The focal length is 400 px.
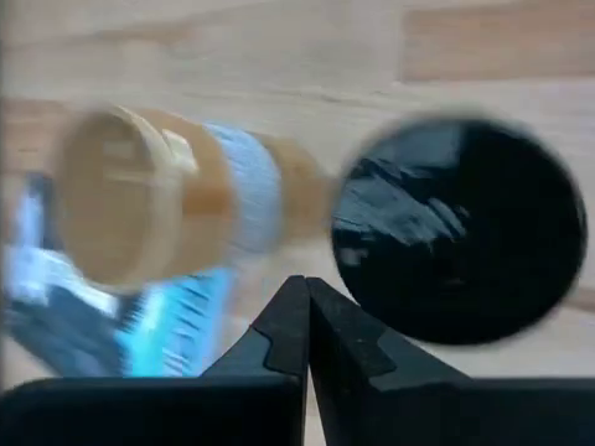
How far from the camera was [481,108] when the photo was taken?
0.170 m

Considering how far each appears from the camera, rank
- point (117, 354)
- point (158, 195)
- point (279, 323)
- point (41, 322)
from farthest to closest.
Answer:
point (41, 322) > point (117, 354) > point (158, 195) > point (279, 323)

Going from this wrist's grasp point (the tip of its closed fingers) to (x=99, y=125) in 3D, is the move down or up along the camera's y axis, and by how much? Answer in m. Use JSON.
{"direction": "up", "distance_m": 0.049}

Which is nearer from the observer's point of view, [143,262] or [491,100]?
[143,262]

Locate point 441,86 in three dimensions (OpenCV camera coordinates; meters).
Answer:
(0.062, -0.059, 0.176)

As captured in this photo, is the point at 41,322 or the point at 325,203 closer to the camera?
the point at 325,203

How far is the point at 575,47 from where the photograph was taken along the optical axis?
0.508 feet

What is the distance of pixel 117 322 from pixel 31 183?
0.496ft

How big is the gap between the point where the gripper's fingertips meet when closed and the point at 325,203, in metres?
0.101

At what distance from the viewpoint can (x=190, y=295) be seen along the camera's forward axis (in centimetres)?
24.2

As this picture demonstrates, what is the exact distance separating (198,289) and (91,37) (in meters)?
0.199

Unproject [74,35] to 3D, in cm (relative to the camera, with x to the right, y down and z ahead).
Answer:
(-16.5, -13.9, 28.5)

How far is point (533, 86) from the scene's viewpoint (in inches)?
6.36

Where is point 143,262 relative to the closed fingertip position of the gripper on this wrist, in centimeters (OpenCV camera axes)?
(-4.7, -0.8, 0.2)

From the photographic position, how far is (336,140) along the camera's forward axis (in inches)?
7.88

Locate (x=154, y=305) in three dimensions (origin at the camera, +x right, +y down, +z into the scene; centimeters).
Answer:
(-9.4, 5.4, 25.7)

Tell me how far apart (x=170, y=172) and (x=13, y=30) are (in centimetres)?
33.5

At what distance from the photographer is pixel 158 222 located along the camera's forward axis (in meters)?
0.108

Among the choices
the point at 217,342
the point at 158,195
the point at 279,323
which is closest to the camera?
the point at 279,323

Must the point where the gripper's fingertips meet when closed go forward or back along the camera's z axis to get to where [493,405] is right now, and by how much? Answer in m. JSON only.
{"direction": "back", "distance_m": 0.074}

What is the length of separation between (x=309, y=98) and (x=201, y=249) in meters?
0.117

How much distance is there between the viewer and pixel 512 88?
16.5cm

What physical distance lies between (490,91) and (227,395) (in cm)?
17.3

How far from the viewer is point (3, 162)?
0.346m

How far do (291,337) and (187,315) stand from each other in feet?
0.622

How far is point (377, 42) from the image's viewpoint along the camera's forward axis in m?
0.187

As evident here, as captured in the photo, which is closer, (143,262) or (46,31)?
(143,262)
